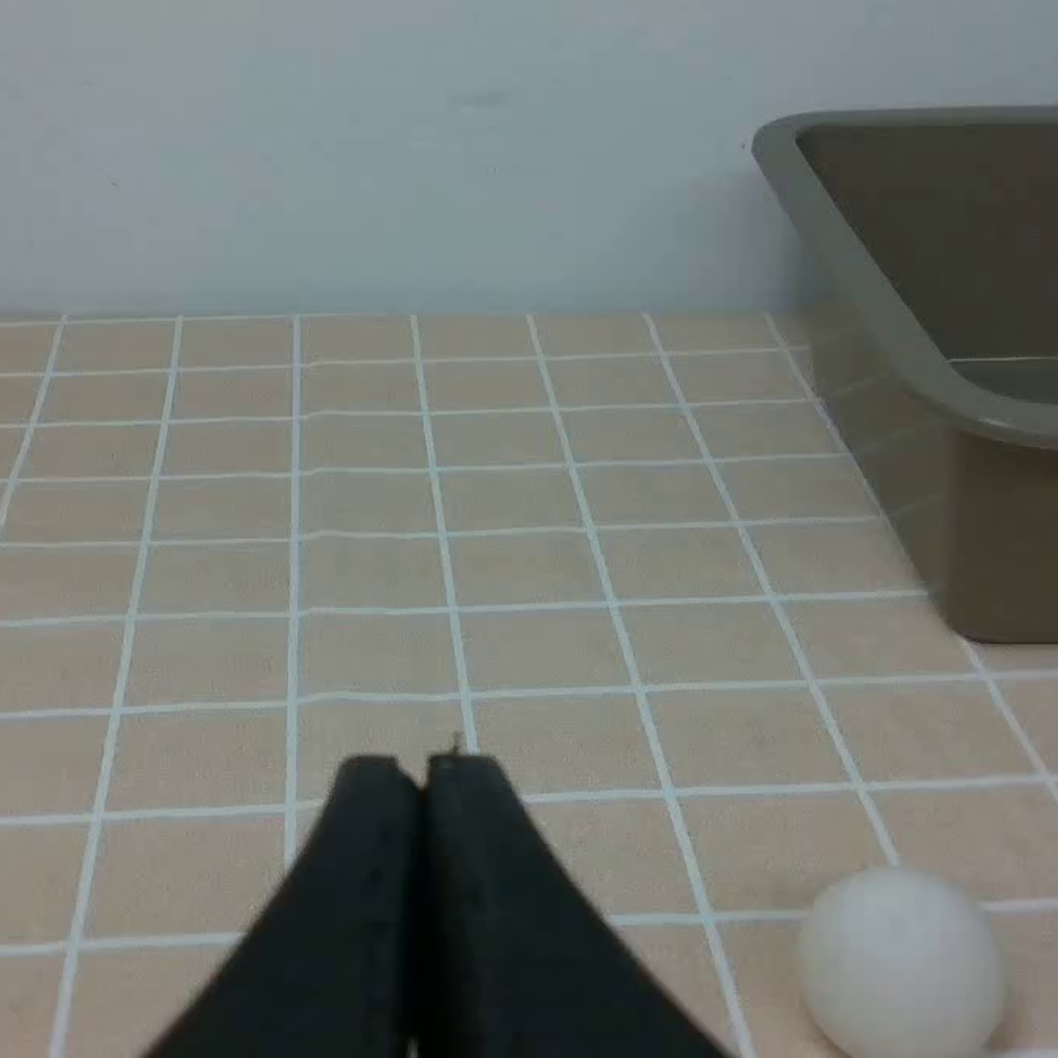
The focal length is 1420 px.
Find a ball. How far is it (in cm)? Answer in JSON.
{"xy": [899, 953], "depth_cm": 27.6}
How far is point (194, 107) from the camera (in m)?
0.55
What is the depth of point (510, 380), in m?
0.54
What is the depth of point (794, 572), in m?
0.43
